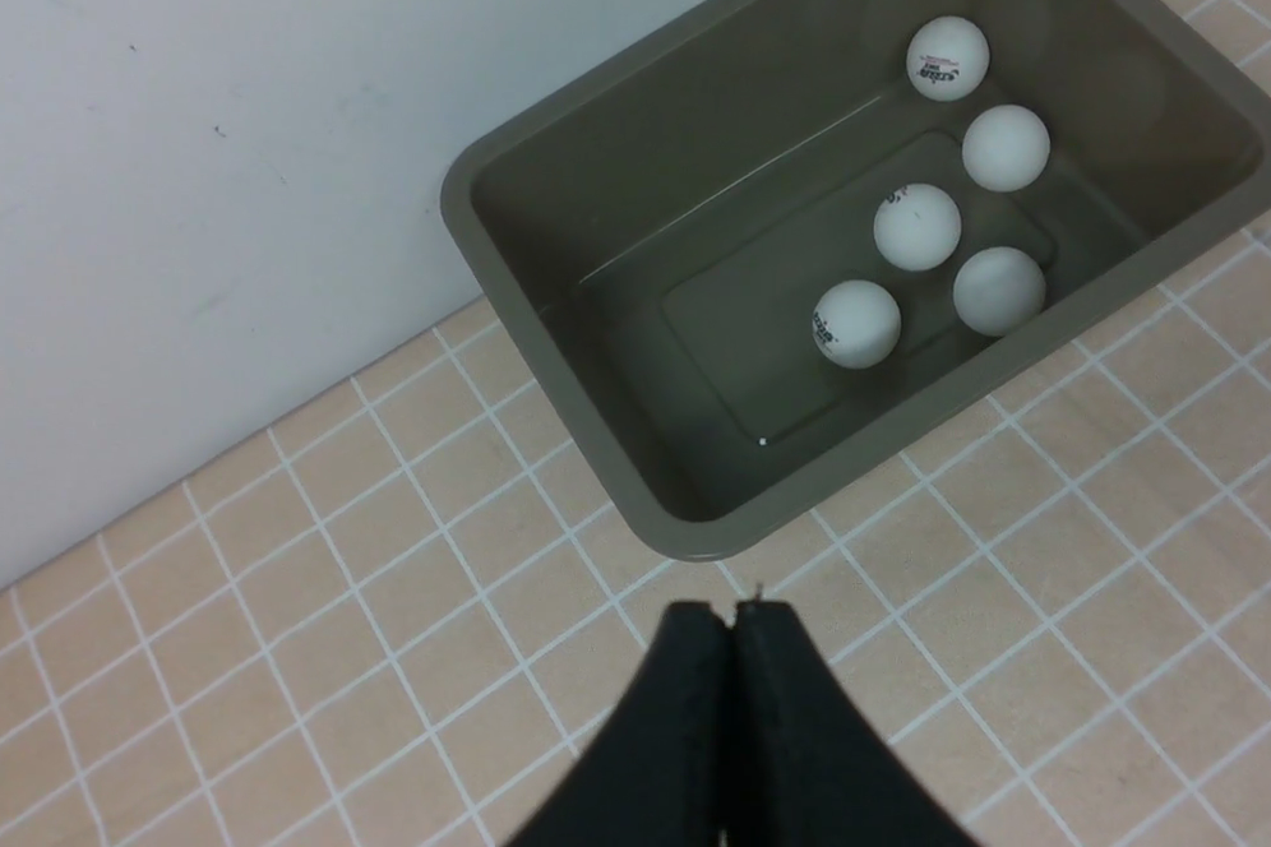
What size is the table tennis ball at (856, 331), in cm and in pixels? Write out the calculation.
Real size ≈ 3.9 cm
Edges: (856, 281), (856, 368)
Size in the image = 368 − 281 = 87 px
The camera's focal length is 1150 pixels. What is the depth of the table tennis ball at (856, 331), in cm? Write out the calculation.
Depth = focal length × real size / size in the image = 1150 × 3.9 / 87 = 51.6 cm
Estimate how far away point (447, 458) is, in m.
0.56
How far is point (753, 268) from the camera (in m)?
0.57
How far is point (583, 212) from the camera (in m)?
0.56
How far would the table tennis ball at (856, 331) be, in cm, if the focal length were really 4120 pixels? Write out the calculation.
Depth = focal length × real size / size in the image = 4120 × 3.9 / 87 = 184.7 cm
